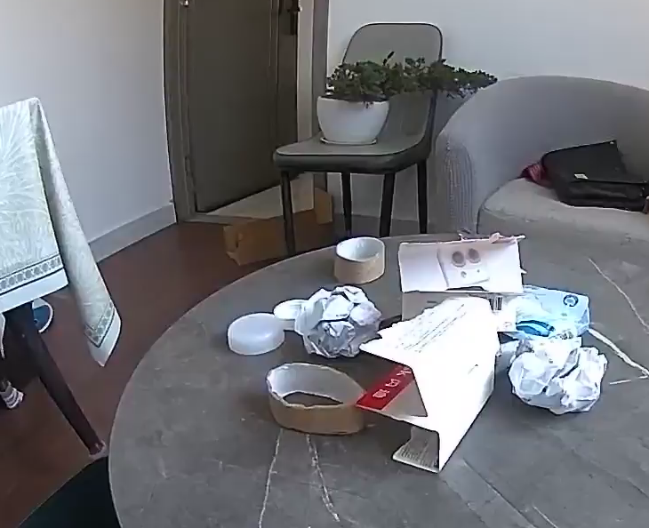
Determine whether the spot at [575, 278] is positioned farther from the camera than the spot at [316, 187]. No.
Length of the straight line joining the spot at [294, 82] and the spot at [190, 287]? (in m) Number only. 1.66
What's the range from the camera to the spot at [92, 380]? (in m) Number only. 1.37
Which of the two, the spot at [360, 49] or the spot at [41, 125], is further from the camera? spot at [360, 49]
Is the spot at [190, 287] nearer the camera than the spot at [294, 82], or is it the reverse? spot at [190, 287]
